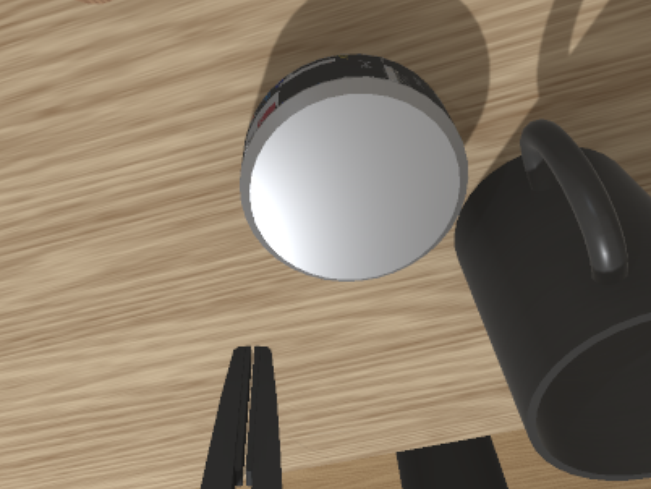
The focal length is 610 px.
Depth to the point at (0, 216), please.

10.3 in

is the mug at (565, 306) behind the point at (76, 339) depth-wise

No

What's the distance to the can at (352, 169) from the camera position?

8.6 in

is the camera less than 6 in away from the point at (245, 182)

No

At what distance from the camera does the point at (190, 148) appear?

9.8 in

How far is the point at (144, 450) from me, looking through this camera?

13.9 in

